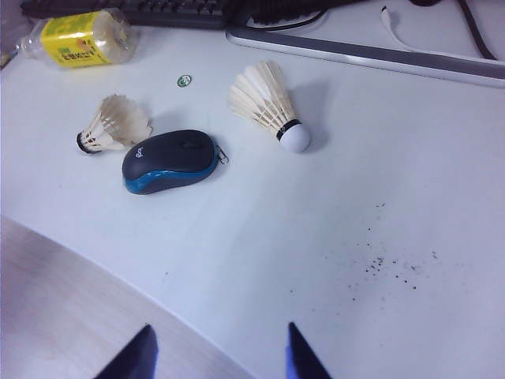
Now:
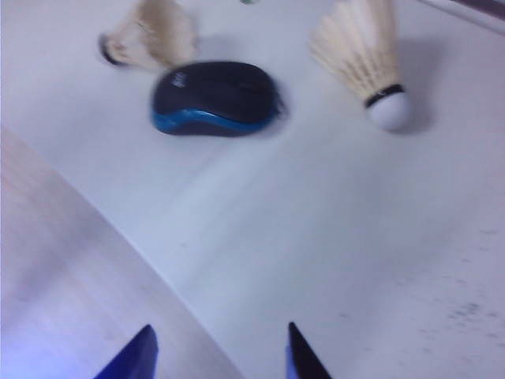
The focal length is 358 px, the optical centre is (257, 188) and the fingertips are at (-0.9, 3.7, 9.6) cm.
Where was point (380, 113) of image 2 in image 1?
[288, 142]
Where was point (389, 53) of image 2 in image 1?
[282, 100]
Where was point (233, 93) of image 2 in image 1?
[182, 152]
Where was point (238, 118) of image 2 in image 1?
[189, 169]
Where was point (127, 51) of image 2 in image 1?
[97, 141]
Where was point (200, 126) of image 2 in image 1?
[163, 182]
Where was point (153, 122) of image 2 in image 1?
[127, 188]
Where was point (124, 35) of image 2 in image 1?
[93, 130]
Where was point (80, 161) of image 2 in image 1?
[75, 230]
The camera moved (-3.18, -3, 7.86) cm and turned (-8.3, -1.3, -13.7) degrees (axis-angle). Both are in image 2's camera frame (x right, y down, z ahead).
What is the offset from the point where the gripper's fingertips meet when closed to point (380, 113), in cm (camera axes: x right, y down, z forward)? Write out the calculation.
In image 1: (288, 142)
Lens distortion: small
With the camera's turn undone = (288, 142) rotated by (8.3, 1.3, 13.7) degrees = (314, 98)
Shift in x = 314 − 380 = -66 px
Pixels from centre = 314 − 257 = 57 px
Depth = (focal length × move right − pixels from centre × move ahead) ÷ shift = (358 × (-3.18) − 57 × 7.86) ÷ (-66) = (-1138.44 − 448.02) ÷ (-66) = -1586.46 ÷ (-66) = 24.0 cm
Right of the camera = (x − centre x) × depth ÷ focal length = (380 − 257) × 24.0 ÷ 358 = 8.2 cm
Down from the camera = (y − centre y) × depth ÷ focal length = (113 − 188) × 24.0 ÷ 358 = -5.0 cm
Offset = (right, down, depth) − fingertips = (8.2, -5.0, 24.0) − (-0.9, 3.7, 9.6) = (9.1, -8.7, 14.4) cm
Between the fingers? no
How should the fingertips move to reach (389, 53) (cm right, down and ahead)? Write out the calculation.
In image 1: (282, 100)
Lens distortion: small
With the camera's turn undone = (282, 100) rotated by (8.3, 1.3, 13.7) degrees = (319, 53)
Shift in x = 319 − 389 = -70 px
Pixels from centre = 319 − 257 = 62 px
Depth = (focal length × move right − pixels from centre × move ahead) ÷ shift = (358 × (-3.18) − 62 × 7.86) ÷ (-70) = (-1138.44 − 487.32) ÷ (-70) = -1625.76 ÷ (-70) = 23.2 cm
Right of the camera = (x − centre x) × depth ÷ focal length = (389 − 257) × 23.2 ÷ 358 = 8.6 cm
Down from the camera = (y − centre y) × depth ÷ focal length = (53 − 188) × 23.2 ÷ 358 = -8.7 cm
Offset = (right, down, depth) − fingertips = (8.6, -8.7, 23.2) − (-0.9, 3.7, 9.6) = (9.5, -12.4, 13.6) cm
Between the fingers? no
